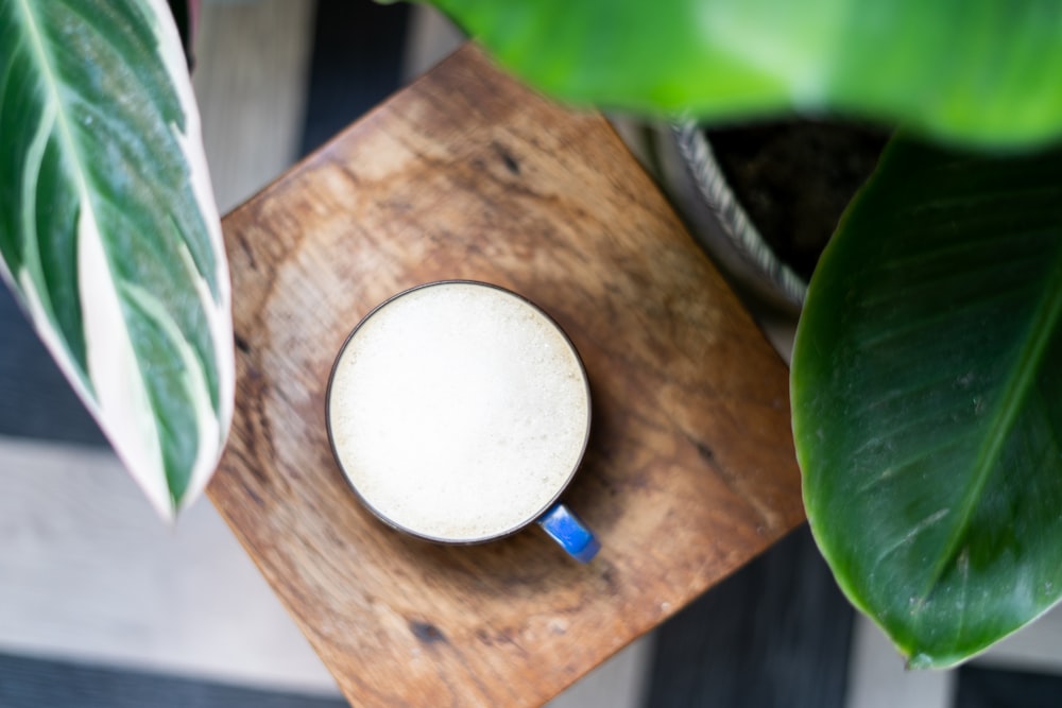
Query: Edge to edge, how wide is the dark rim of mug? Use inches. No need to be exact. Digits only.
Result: 4
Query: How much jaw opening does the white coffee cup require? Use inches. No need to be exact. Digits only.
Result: 4
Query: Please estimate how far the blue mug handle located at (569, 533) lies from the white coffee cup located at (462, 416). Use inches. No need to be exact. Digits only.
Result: 2
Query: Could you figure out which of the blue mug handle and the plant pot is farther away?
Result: plant pot
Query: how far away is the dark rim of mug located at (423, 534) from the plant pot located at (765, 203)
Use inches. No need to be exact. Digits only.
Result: 8
